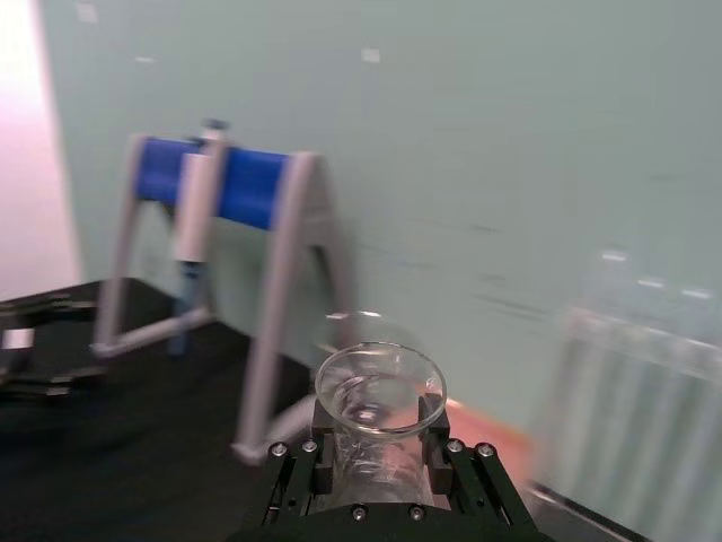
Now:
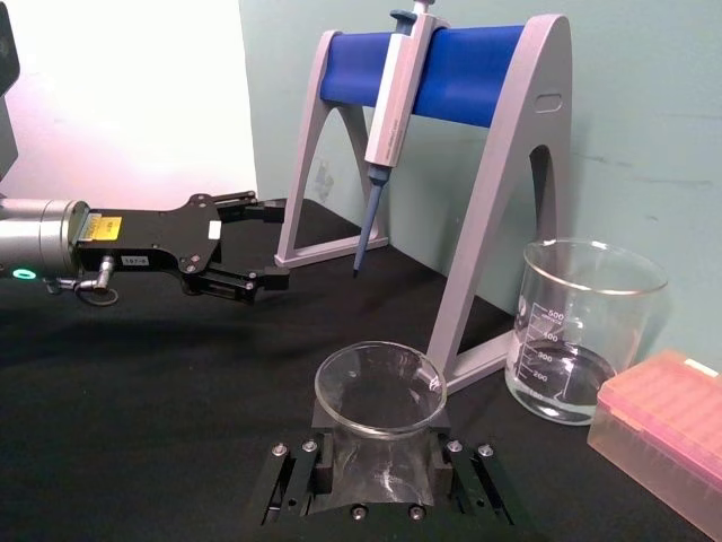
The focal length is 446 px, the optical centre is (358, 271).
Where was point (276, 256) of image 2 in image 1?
[99, 345]
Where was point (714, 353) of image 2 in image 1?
[458, 390]
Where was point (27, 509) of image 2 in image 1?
out of view
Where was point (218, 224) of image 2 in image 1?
[21, 331]
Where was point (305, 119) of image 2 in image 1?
[120, 213]
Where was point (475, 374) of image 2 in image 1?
[287, 436]
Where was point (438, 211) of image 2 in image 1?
[257, 289]
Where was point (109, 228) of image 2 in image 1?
out of view
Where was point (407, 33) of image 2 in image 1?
[202, 153]
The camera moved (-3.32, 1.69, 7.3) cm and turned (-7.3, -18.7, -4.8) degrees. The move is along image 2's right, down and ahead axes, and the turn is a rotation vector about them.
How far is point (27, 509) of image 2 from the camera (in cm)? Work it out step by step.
Same point in image 1: out of view, so can't triangulate
Depth ≈ 26.4 cm
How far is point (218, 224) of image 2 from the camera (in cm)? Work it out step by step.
Same point in image 1: (21, 331)
Lens distortion: small
Corrected for the turn = (21, 331) rotated by (7.3, 18.7, 4.8) degrees = (210, 250)
Parallax in y = 250 − 224 = 26 px
Pixels from centre = 250 − 271 = -21 px
Depth = (focal length × move down − pixels from centre × move ahead) / parallax = (446 × 1.69 − (-21) × 7.3) / 26 = (753.74 − (-153.3)) / 26 = 907.04 / 26 = 34.9 cm
